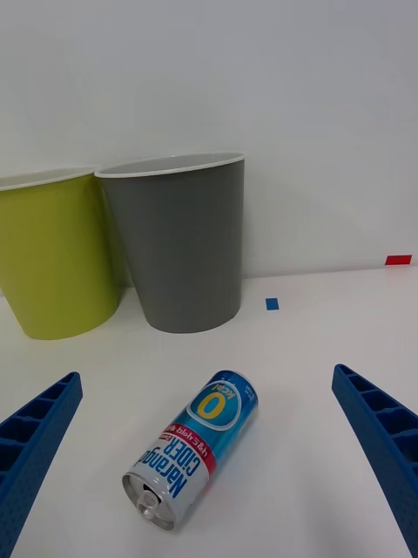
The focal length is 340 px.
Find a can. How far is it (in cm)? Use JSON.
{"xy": [171, 473], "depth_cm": 24.6}
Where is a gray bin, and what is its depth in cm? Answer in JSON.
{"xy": [182, 237], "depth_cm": 41.9}
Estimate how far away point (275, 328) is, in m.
0.482
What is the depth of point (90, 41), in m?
0.492
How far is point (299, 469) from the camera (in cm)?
28.8
